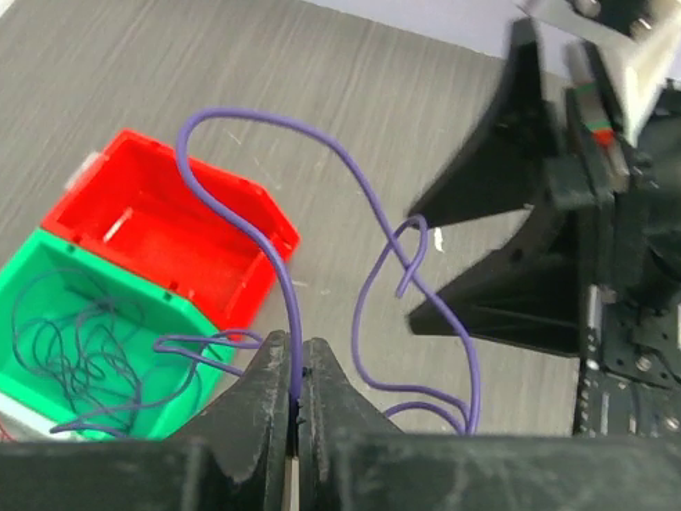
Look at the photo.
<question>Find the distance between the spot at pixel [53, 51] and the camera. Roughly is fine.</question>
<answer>664 millimetres</answer>
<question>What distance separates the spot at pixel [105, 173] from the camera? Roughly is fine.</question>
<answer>512 millimetres</answer>
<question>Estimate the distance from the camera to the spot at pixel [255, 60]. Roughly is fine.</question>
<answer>695 millimetres</answer>
